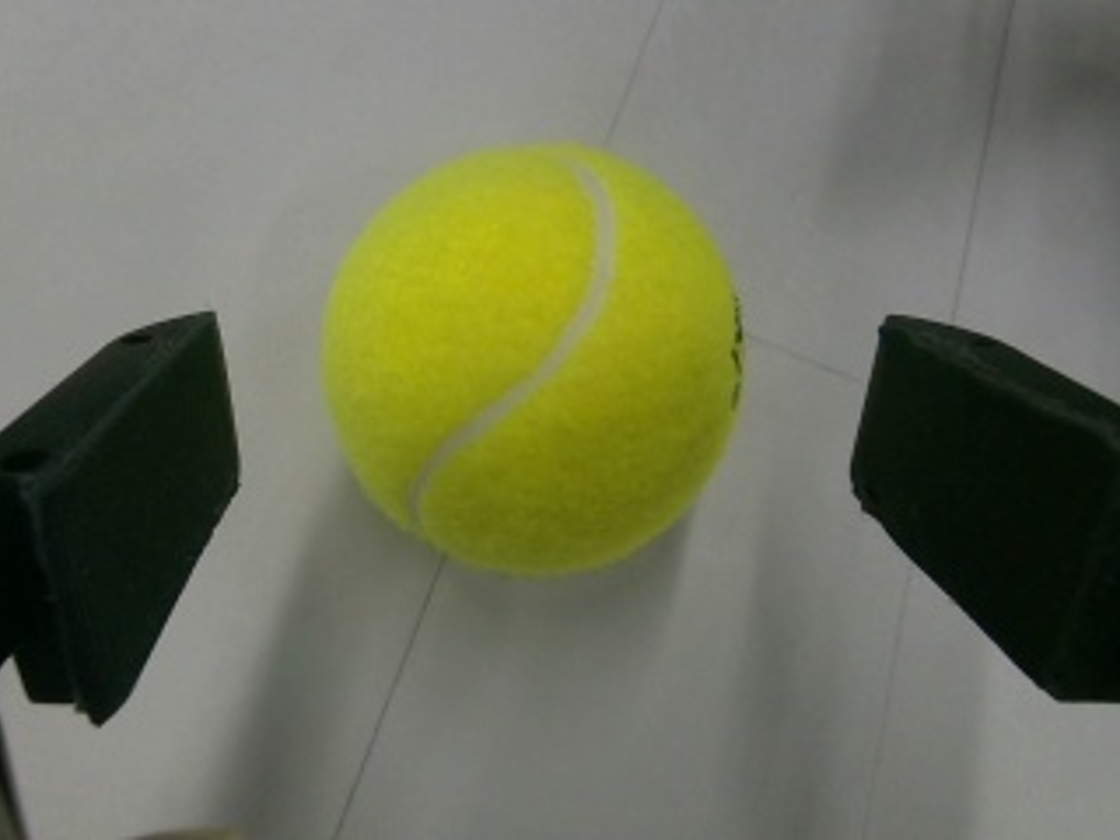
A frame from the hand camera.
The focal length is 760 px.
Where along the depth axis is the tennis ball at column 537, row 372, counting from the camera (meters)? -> 0.094 m
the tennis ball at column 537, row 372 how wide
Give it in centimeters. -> 5.9 cm
